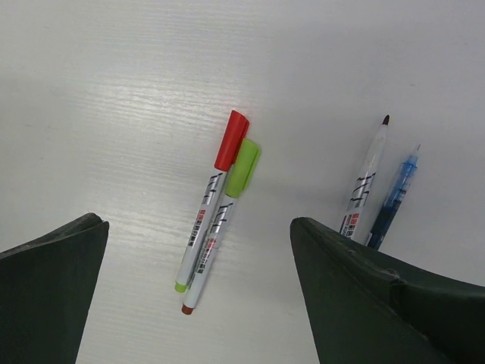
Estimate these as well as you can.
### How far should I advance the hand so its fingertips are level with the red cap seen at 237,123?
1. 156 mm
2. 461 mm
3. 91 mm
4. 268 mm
3

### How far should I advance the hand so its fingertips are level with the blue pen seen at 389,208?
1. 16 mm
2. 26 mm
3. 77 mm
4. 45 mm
4

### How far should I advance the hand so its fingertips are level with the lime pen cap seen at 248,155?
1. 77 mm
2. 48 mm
1

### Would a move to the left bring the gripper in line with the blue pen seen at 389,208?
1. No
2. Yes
1

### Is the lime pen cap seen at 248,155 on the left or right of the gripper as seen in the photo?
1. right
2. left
1

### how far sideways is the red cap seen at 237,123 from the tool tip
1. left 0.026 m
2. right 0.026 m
2

